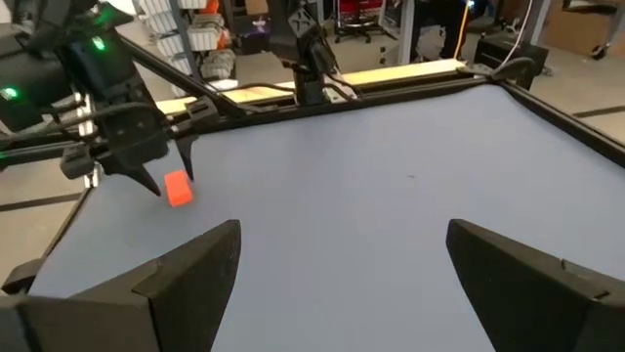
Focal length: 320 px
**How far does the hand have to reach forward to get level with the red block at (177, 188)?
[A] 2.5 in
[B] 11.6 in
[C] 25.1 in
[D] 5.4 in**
[B] 11.6 in

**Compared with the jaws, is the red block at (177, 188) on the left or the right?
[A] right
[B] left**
[B] left

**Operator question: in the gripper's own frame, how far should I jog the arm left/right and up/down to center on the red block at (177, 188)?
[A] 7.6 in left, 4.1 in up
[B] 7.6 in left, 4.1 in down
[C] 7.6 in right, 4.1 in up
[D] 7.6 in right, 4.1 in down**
[B] 7.6 in left, 4.1 in down

